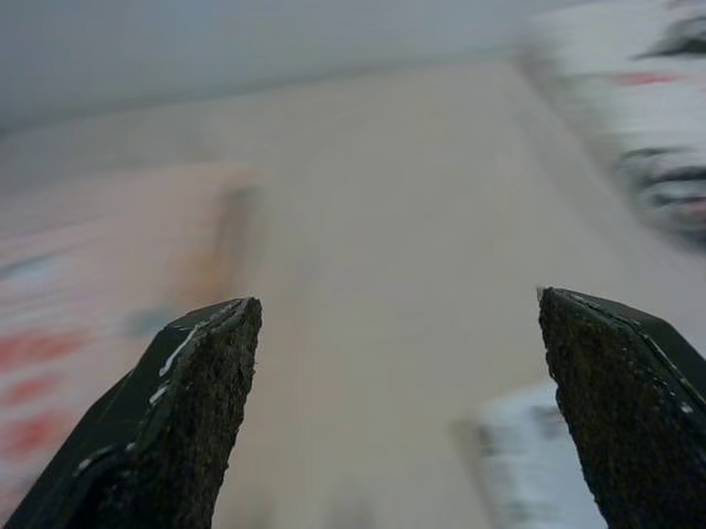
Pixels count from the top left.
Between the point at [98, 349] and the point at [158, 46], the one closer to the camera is the point at [98, 349].
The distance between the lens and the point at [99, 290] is 402 millimeters.
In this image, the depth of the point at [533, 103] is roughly 761 millimeters.
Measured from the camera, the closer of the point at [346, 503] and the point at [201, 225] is the point at [346, 503].
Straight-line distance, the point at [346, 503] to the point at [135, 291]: 266 millimeters.
